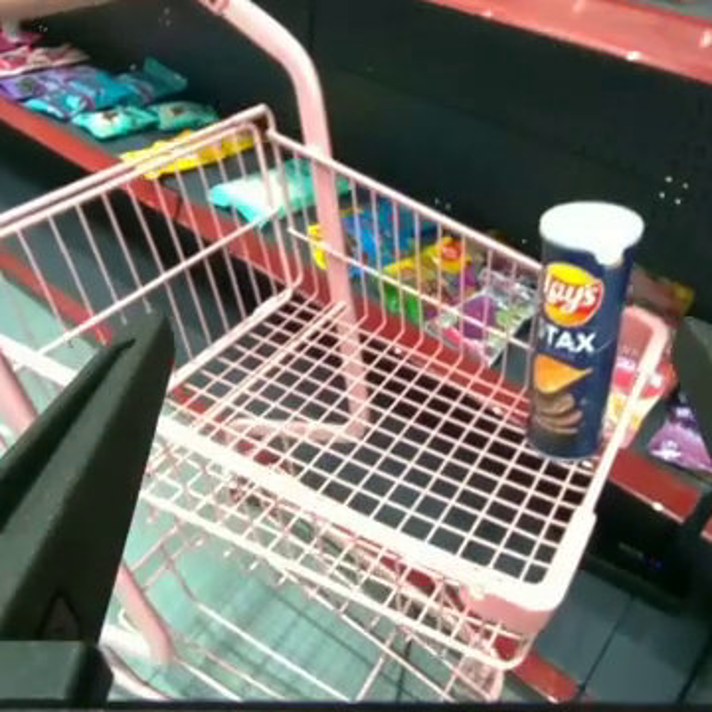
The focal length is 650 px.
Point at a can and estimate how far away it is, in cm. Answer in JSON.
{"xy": [592, 230], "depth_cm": 44.1}
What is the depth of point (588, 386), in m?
0.49
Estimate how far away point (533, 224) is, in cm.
96.0
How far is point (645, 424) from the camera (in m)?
0.72
